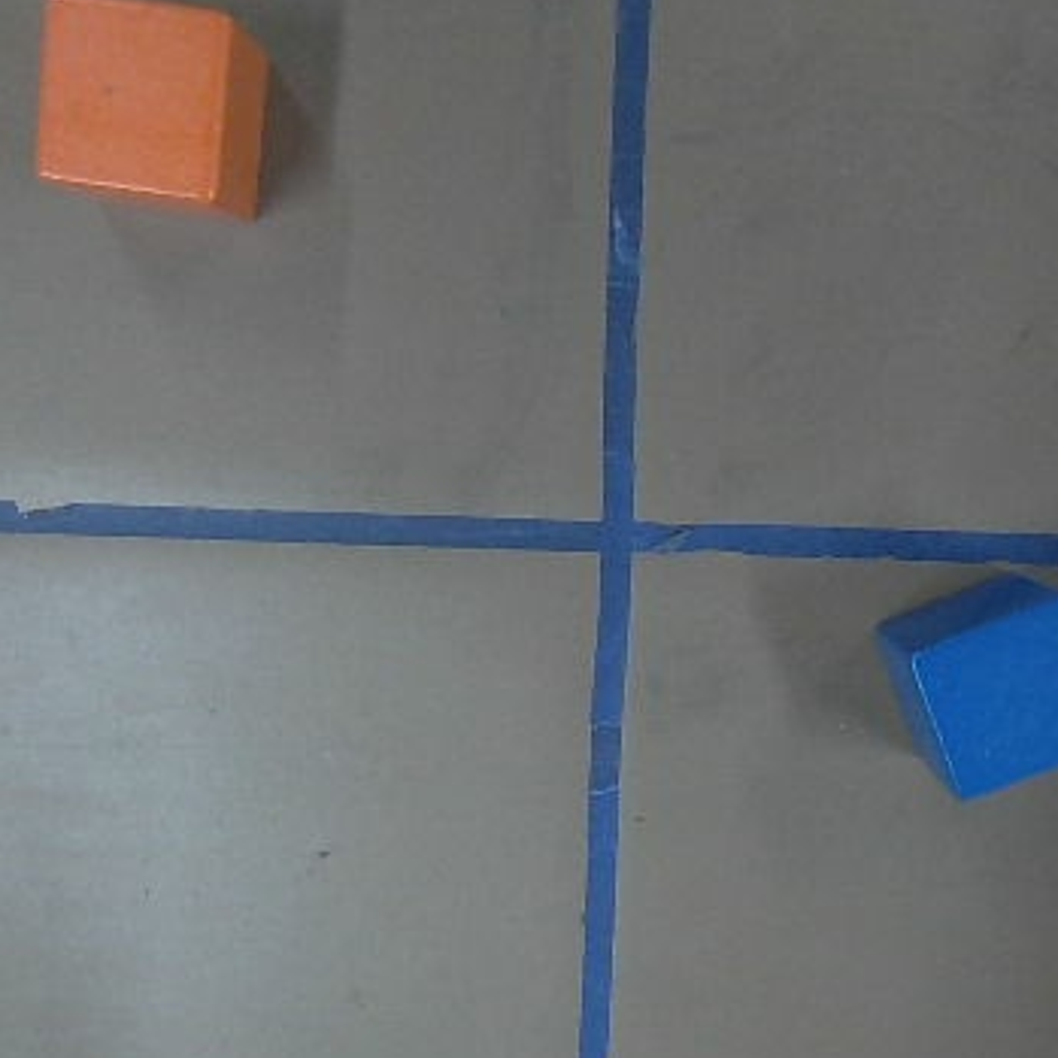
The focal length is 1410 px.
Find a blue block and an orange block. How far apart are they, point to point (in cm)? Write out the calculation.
Blue block: pixel (992, 674), depth: about 40.8 cm
Orange block: pixel (153, 89), depth: about 37.3 cm
Offset across the image: about 27.9 cm
Depth offset = 40.8 - 37.3 = 3.5 cm
Distance = sqrt(offset across the image^2 + depth offset^2) = sqrt(27.9^2 + 3.5^2) = 28.1 cm
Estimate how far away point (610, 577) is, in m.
0.451
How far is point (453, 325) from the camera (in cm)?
43.4
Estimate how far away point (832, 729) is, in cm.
46.2
